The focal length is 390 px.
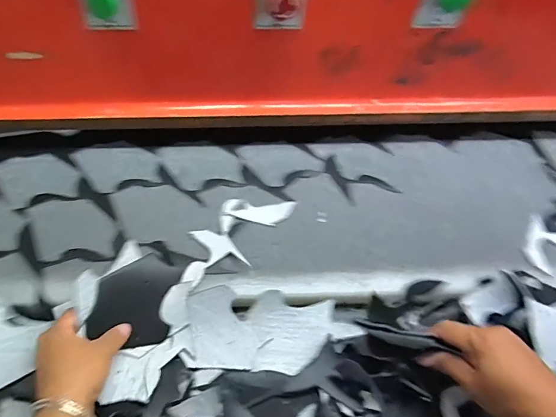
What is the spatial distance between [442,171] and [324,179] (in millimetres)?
190

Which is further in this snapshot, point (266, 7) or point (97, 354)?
point (266, 7)

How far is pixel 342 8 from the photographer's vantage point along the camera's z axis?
511mm

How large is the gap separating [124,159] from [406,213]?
0.434 metres

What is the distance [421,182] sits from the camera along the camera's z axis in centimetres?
64.0

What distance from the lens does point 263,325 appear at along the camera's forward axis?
49.9cm

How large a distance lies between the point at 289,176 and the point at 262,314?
21.9cm

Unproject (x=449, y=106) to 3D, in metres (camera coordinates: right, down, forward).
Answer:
(0.272, -0.165, 0.672)

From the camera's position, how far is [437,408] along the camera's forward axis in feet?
1.488

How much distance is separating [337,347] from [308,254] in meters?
0.122

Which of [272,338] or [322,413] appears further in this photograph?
[272,338]

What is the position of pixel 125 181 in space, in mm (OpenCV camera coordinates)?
(-231, -41, 571)

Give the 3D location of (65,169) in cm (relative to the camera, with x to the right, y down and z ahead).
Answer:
(-32.6, -5.9, 56.9)

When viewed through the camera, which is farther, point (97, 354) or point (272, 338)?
point (272, 338)

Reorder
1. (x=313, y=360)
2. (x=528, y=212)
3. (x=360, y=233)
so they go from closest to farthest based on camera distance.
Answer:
1. (x=313, y=360)
2. (x=360, y=233)
3. (x=528, y=212)

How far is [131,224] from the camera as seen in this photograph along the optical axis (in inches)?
20.71

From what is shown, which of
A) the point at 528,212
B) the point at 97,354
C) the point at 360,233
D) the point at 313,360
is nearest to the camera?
the point at 97,354

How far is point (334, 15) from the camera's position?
1.704ft

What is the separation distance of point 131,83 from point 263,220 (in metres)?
0.357

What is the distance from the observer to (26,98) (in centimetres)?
61.1

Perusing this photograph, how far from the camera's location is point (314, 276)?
0.524 metres

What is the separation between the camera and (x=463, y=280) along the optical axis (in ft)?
1.779
